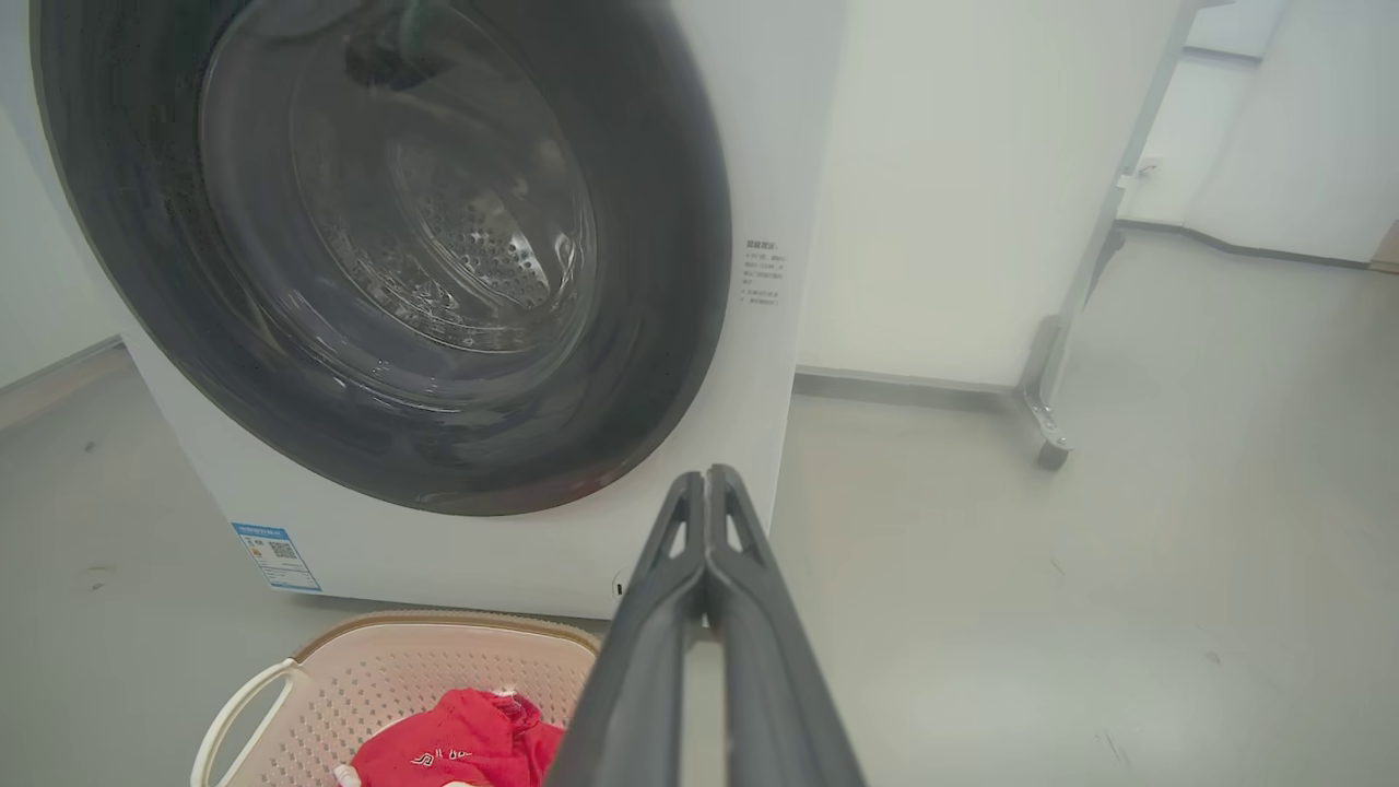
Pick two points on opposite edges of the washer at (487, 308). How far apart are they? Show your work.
Actual size ≈ 49.3 cm
Endpoints: (114, 308), (798, 308)
Apparent size = 798 - 114 = 684 px
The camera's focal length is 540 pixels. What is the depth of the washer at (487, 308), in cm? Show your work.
Distance from the camera = focal length × actual size / apparent size = 540 × 49.3 / 684 = 38.9 cm
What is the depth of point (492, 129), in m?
0.37
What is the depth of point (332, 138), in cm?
37.1
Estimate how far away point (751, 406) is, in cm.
42.9
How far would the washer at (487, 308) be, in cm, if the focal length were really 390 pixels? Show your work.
Distance from the camera = focal length × actual size / apparent size = 390 × 49.3 / 684 = 28.1 cm
